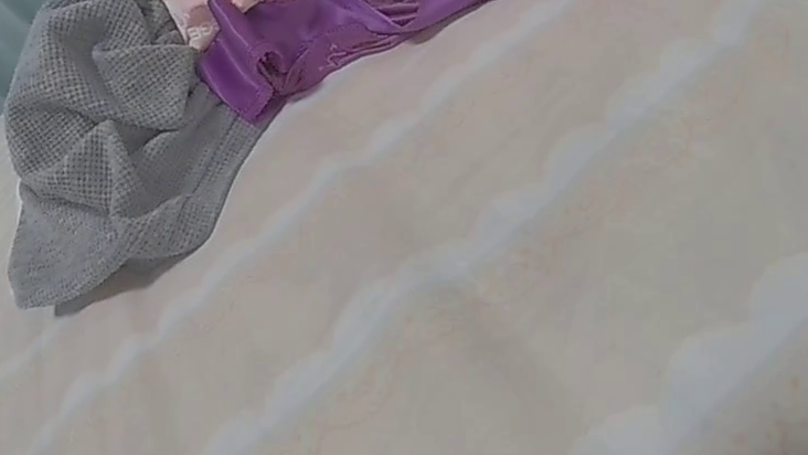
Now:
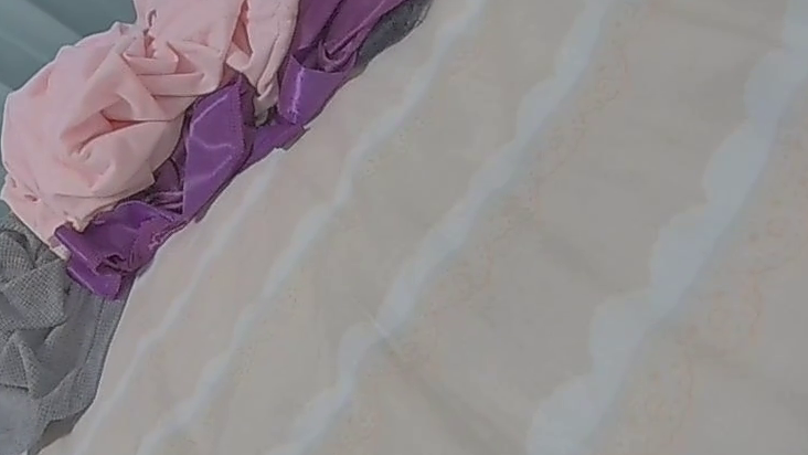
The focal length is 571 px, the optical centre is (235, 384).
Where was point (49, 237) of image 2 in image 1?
[189, 10]
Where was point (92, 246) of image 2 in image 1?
[254, 35]
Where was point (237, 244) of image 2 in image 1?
[525, 63]
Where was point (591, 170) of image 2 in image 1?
out of view
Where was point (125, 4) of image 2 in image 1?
out of view
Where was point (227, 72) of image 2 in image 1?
out of view
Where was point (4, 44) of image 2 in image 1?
out of view
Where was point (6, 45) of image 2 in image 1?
out of view
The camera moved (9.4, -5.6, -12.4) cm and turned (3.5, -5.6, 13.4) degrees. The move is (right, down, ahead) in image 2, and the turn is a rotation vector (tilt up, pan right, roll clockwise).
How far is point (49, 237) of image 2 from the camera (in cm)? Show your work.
Match in image 1: (189, 10)
Lens distortion: too large to triangulate
Depth ≈ 38.2 cm
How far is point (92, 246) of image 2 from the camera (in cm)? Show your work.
Match in image 1: (254, 35)
Lens distortion: too large to triangulate
Depth ≈ 37.8 cm
